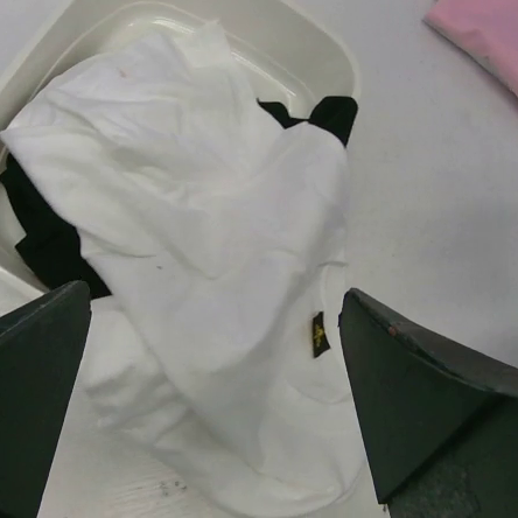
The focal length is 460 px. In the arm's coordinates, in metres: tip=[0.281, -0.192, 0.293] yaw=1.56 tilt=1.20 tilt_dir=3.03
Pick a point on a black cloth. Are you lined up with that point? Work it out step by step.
Black cloth: at (44, 238)
Spot straight below the gripper: (157, 344)
Error right in the image ~ -0.094 m
Error up in the image ~ 0.089 m
Image right, in the arm's axes = (cos(yaw), sin(yaw)) = (cos(1.56), sin(1.56)) = (0.011, 1.000)
Image up, in the arm's axes = (-sin(yaw), cos(yaw)) = (-1.000, 0.011)
Move = error right * image right + error up * image up = -0.094 * (0.011, 1.000) + 0.089 * (-1.000, 0.011) = (-0.090, -0.093) m
New position = tip + move = (0.281, -0.192) + (-0.090, -0.093) = (0.191, -0.285) m
Distance to move = sqrt((-0.090)**2 + (-0.093)**2) = 0.129 m
Lined up (within 0.02 m)? 0.129 >= 0.02, so no
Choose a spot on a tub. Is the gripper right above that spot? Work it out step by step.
Tub: at (266, 16)
Spot straight below the gripper: (157, 344)
Error right in the image ~ 0.098 m
Error up in the image ~ 0.342 m
Image right, in the arm's axes = (cos(yaw), sin(yaw)) = (cos(1.56), sin(1.56)) = (0.011, 1.000)
Image up, in the arm's axes = (-sin(yaw), cos(yaw)) = (-1.000, 0.011)
Move = error right * image right + error up * image up = 0.098 * (0.011, 1.000) + 0.342 * (-1.000, 0.011) = (-0.341, 0.102) m
New position = tip + move = (0.281, -0.192) + (-0.341, 0.102) = (-0.060, -0.090) m
Distance to move = sqrt((-0.341)**2 + 0.102**2) = 0.356 m
Lined up (within 0.02 m)? 0.356 >= 0.02, so no
